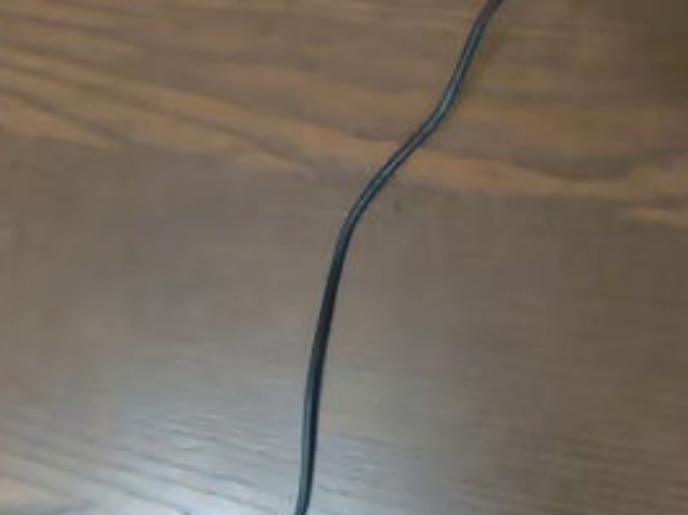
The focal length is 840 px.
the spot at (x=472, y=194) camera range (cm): 39.4
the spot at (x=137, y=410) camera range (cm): 40.8
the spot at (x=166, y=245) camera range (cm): 41.2
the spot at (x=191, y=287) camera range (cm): 40.9
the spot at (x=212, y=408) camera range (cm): 40.3
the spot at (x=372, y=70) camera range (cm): 40.5
